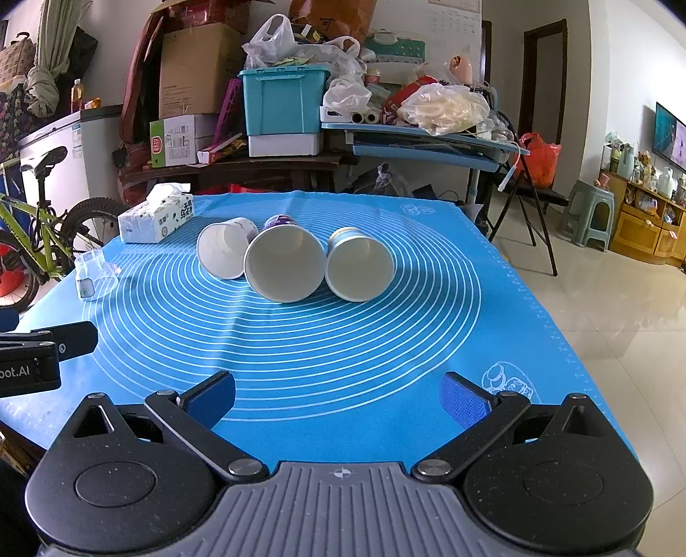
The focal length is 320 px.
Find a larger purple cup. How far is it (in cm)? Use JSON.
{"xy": [284, 264], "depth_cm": 30.2}
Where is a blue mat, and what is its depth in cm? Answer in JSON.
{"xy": [343, 343], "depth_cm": 27.3}
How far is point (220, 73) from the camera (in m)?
0.950
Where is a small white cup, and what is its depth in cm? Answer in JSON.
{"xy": [223, 251], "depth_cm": 34.3}
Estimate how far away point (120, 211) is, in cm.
66.9
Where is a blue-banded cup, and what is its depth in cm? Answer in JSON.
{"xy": [359, 266], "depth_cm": 31.1}
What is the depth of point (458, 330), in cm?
29.3
